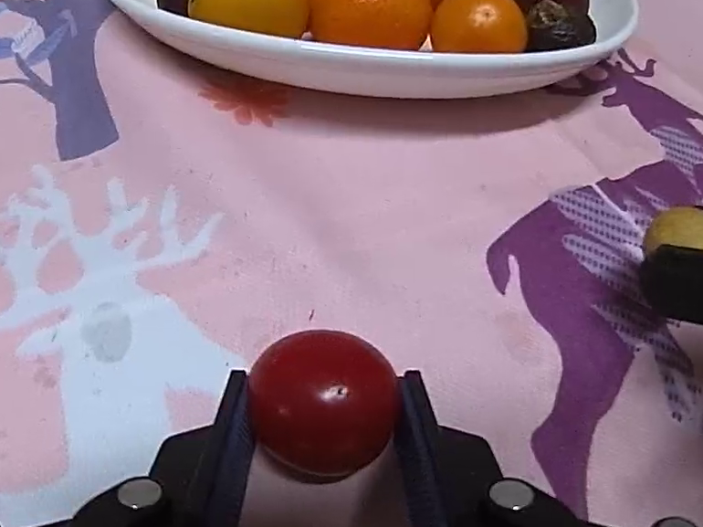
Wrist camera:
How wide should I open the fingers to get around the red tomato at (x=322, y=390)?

30 millimetres.

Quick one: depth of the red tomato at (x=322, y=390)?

104 millimetres.

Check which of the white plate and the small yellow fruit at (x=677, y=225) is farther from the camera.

The white plate.

